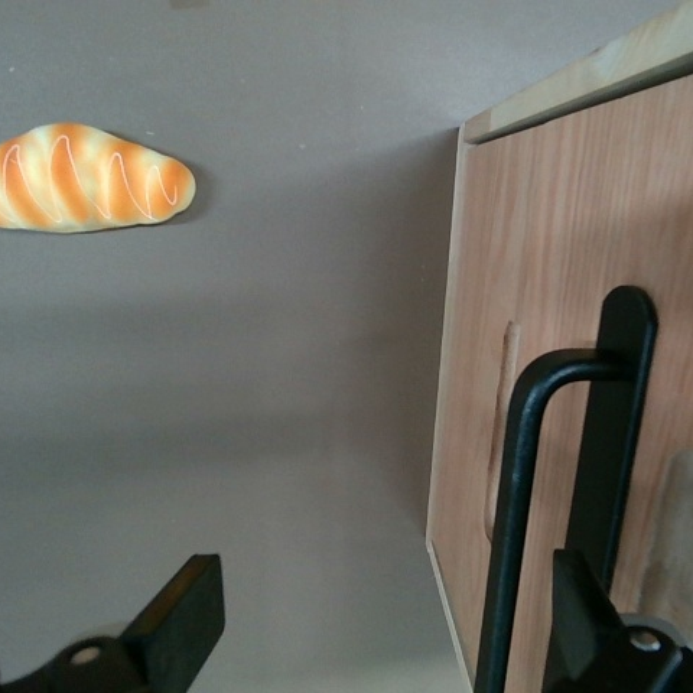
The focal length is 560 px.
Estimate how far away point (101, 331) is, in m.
0.389
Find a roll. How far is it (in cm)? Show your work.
Position in the image: (71, 176)
Opposite edges: (77, 123), (77, 231)
Size in pixels = 231 − 123 = 108 px
True size ≈ 6.4 cm
Distance = focal length × true size / size in pixels = 560 × 6.4 / 108 = 33.2 cm
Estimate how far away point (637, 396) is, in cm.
16.4
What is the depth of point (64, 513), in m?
0.421
